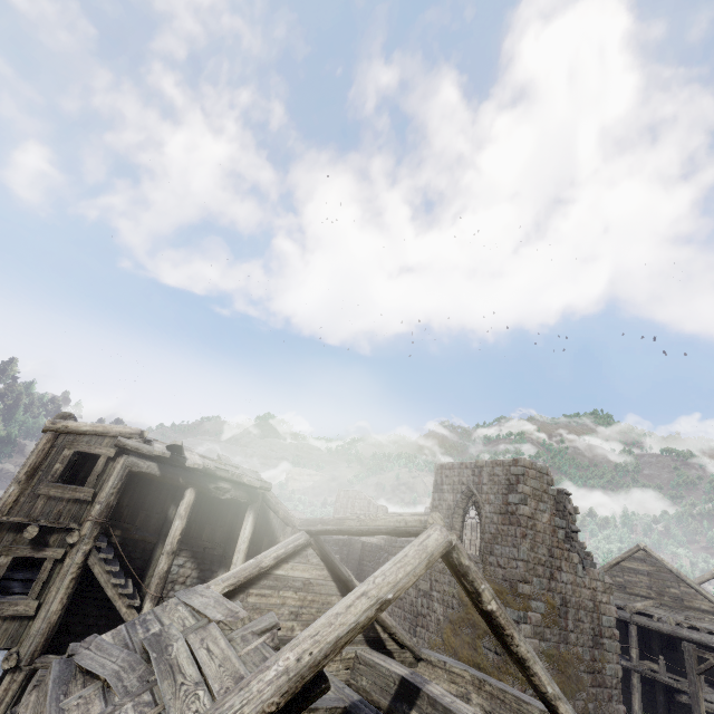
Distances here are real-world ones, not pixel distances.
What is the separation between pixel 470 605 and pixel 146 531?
13387 mm

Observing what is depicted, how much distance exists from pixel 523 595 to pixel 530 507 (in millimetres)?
3298

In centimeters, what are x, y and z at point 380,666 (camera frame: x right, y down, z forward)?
(56, 724, 835)

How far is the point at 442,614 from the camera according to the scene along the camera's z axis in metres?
16.4

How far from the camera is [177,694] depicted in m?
4.25

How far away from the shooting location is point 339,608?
181 inches

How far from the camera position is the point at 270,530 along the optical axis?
1504 centimetres

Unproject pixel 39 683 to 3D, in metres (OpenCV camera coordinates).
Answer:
(-5.16, 5.30, 5.80)

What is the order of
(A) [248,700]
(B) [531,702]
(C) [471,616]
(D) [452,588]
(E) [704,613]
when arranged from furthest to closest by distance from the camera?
(E) [704,613] > (D) [452,588] > (C) [471,616] > (B) [531,702] > (A) [248,700]

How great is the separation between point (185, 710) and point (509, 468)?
1518cm

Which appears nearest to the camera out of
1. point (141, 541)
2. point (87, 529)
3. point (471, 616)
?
point (87, 529)

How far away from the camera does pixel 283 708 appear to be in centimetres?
391

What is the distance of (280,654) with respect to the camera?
406cm

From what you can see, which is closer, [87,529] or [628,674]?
[87,529]

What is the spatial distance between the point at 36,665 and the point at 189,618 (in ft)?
21.5

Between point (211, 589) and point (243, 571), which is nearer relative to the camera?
point (211, 589)

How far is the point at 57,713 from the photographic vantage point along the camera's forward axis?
15.1 feet

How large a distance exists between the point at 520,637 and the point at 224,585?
19.6ft

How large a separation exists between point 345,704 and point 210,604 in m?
2.94

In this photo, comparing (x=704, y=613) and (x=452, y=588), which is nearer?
(x=452, y=588)

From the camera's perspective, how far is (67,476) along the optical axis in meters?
17.2

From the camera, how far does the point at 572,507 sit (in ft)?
62.1

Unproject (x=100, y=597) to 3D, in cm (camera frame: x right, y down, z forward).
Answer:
(-832, 781, 1160)
